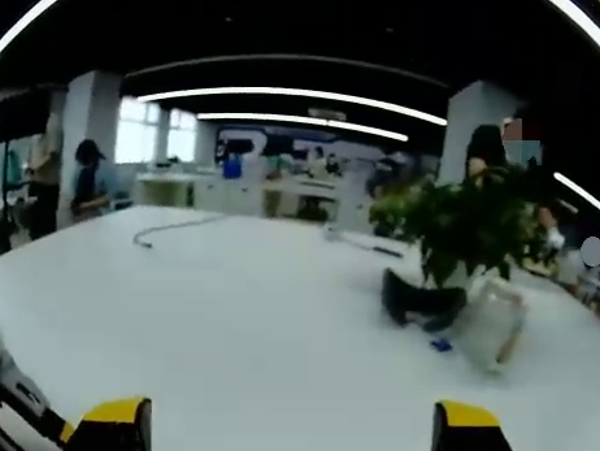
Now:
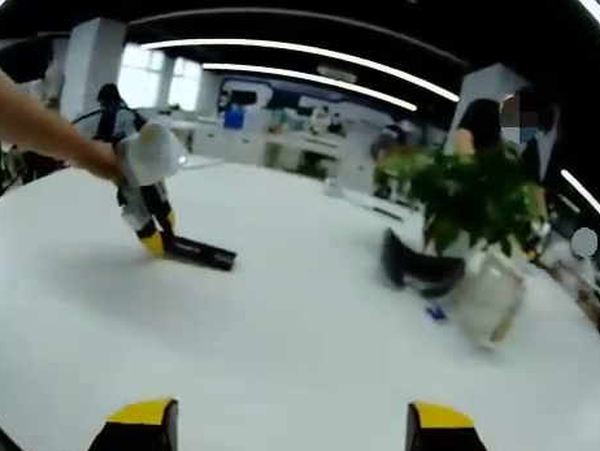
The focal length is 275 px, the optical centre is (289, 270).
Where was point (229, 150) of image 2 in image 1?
[229, 200]
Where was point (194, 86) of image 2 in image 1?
[190, 137]
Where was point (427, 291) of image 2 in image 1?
[430, 325]
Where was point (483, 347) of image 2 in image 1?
[490, 371]
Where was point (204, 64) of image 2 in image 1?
[199, 114]
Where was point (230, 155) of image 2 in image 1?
[231, 206]
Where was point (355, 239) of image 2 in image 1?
[356, 282]
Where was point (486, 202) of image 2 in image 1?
[478, 228]
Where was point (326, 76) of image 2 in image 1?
[317, 116]
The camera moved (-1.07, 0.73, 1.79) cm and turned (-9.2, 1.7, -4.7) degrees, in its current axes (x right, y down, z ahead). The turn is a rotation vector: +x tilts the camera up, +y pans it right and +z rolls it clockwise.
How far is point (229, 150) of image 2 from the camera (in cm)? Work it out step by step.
Match in image 1: (229, 200)
Lens distortion: too large to triangulate
Depth ≈ 240.9 cm
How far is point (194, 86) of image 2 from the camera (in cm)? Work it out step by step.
Match in image 1: (190, 137)
Lens distortion: too large to triangulate
Depth ≈ 382.9 cm
